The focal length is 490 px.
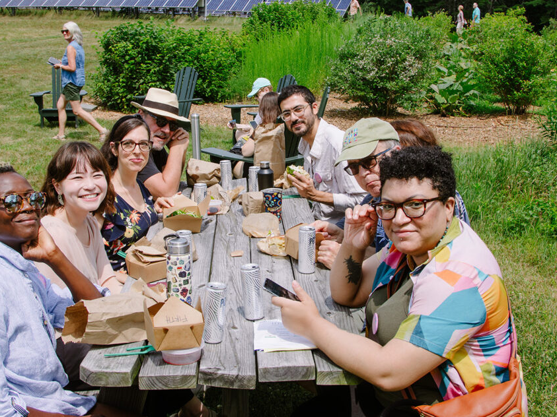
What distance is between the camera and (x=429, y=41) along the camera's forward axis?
38.4ft

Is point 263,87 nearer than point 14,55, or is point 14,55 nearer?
point 263,87

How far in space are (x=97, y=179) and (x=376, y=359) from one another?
1849 mm

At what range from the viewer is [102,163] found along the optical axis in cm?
275

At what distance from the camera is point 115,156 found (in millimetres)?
3443

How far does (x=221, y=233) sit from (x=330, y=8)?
1509cm

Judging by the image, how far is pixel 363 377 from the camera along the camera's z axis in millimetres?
1618

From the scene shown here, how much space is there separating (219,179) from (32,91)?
11.2 meters

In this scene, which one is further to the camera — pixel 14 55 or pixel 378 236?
pixel 14 55

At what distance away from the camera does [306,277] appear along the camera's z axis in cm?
249

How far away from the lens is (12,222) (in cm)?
186

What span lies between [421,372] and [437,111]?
10.2 metres

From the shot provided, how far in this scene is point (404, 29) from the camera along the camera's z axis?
36.0 ft

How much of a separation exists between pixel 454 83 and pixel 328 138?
7.82m

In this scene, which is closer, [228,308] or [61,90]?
[228,308]

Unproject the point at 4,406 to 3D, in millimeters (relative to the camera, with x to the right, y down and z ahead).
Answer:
(-905, 653, 1610)

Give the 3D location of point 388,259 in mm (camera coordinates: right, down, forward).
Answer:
(453, 210, 2041)

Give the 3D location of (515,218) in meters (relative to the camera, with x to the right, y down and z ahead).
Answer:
(2.41, 0.10, 5.09)

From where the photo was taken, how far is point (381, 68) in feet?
32.2

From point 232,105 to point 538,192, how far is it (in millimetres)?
4416

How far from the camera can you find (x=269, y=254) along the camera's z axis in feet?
9.10

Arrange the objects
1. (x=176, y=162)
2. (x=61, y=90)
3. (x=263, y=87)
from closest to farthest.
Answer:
(x=176, y=162)
(x=263, y=87)
(x=61, y=90)

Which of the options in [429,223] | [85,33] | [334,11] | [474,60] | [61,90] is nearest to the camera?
[429,223]
